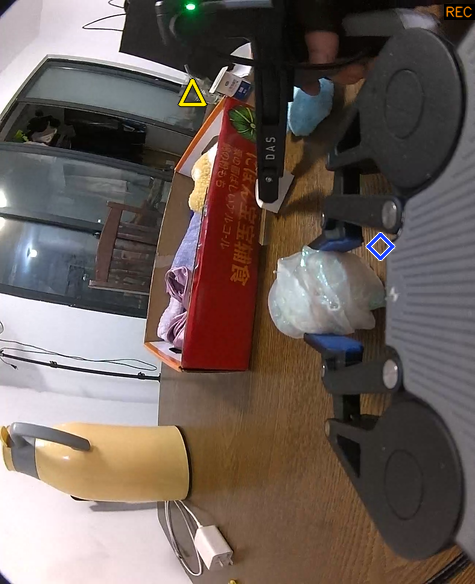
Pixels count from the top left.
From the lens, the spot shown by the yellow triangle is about 22.6 inches away.
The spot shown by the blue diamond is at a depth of 6.1 inches.
